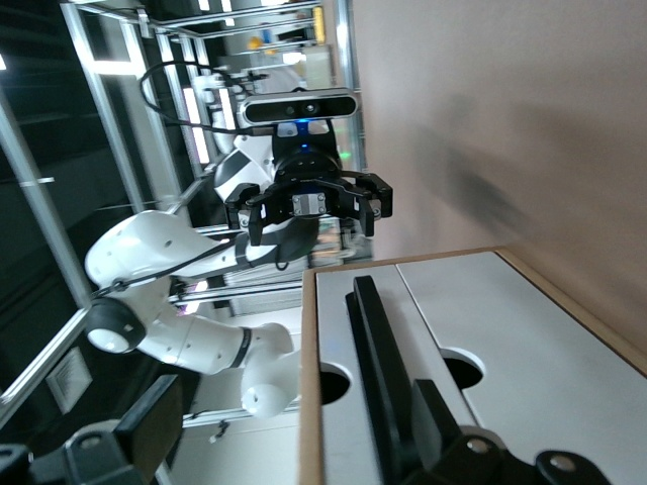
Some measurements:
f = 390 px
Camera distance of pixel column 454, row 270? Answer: 36.4 centimetres
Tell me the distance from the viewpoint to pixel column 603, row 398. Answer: 20.6 centimetres
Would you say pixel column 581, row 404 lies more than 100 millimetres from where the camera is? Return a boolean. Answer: true
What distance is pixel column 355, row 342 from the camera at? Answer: 27.6 centimetres
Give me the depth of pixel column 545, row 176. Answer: 31.0 centimetres
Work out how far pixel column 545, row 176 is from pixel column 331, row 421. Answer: 24.9 centimetres
